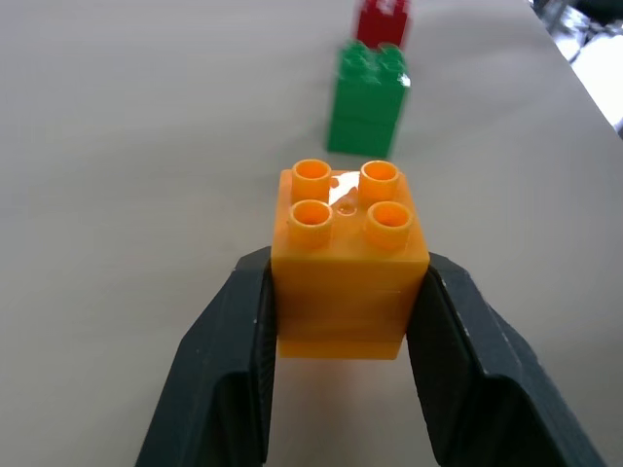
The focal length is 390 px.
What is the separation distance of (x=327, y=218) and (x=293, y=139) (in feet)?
0.409

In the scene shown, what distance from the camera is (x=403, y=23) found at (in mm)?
235

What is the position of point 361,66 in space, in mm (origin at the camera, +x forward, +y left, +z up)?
(168, -22, 74)

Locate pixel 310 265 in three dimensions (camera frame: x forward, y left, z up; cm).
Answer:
(7.7, 0.0, -0.6)

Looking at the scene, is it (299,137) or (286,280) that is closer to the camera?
(286,280)

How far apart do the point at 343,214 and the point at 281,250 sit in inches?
0.72

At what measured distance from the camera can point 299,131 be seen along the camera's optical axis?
0.649ft

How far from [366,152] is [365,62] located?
0.133 ft

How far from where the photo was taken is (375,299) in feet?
0.274

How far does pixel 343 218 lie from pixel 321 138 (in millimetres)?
118

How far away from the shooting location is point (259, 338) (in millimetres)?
65

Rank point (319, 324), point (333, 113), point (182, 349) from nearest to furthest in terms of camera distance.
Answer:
point (182, 349)
point (319, 324)
point (333, 113)

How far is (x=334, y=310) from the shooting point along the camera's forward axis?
86 mm

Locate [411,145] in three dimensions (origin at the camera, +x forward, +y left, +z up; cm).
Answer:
(19.3, -5.0, 4.5)

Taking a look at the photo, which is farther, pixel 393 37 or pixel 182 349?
pixel 393 37

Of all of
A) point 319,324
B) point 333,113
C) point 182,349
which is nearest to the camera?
point 182,349

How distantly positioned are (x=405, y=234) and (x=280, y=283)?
2.8cm

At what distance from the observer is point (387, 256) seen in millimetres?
78

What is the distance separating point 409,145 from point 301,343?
134mm

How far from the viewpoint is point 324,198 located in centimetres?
9.0

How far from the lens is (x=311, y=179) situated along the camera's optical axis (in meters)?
0.088

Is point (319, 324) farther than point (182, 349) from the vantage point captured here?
Yes

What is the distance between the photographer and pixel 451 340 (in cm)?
6.6
